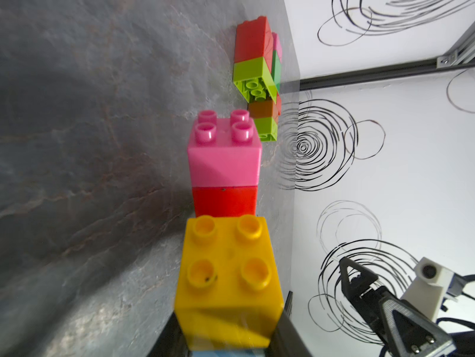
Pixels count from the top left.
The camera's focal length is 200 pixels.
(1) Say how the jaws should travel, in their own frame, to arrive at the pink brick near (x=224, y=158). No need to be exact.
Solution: Left 0 cm, up 6 cm and forward 2 cm.
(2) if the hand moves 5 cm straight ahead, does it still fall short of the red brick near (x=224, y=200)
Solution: No.
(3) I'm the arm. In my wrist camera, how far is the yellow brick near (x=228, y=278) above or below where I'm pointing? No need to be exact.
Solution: Up 3 cm.
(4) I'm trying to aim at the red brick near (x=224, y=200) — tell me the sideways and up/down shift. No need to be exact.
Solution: Left 0 cm and up 3 cm.
